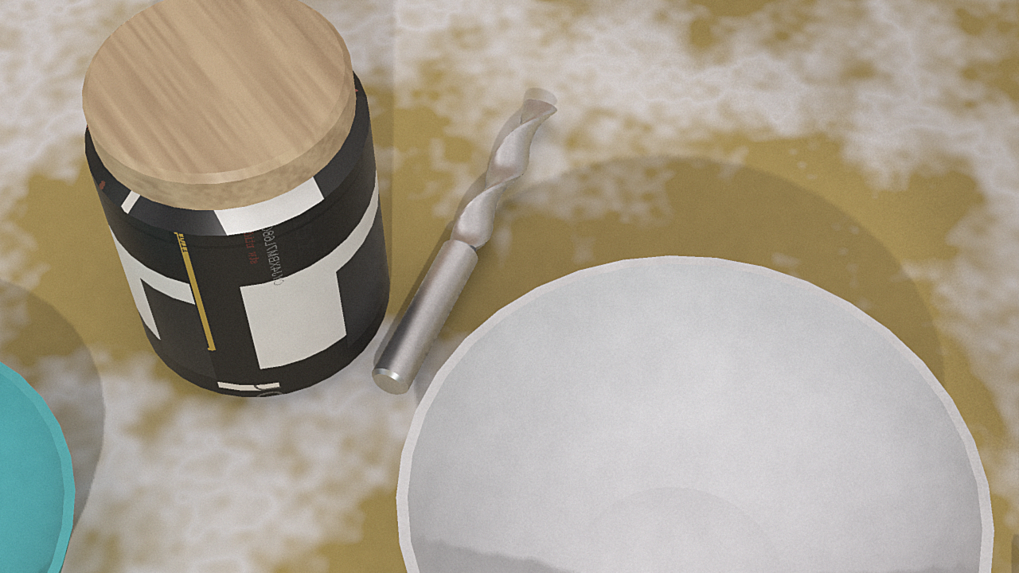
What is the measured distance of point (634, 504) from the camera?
481 mm

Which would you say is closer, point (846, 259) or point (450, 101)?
point (846, 259)

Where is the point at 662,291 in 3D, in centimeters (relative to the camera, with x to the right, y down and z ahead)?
(4.5, 0.2, 47.3)

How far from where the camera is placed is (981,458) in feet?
1.621

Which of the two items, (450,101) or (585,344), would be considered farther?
(450,101)

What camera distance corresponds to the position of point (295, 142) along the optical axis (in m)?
0.430

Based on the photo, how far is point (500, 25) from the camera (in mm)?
608

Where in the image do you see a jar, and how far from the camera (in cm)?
(240, 190), 42.8 cm

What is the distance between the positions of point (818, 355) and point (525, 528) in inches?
3.94

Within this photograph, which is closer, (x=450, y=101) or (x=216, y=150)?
(x=216, y=150)

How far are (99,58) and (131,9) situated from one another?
0.570 feet

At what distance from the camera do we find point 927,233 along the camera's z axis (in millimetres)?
546

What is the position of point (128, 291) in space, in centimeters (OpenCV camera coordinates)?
(-12.7, 0.2, 53.6)

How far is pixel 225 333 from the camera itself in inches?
18.70

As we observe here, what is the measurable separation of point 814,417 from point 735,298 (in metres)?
0.043

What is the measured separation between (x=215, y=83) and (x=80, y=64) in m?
0.176

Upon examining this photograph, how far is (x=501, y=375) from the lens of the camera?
0.465 metres

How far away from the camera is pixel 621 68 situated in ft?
1.949
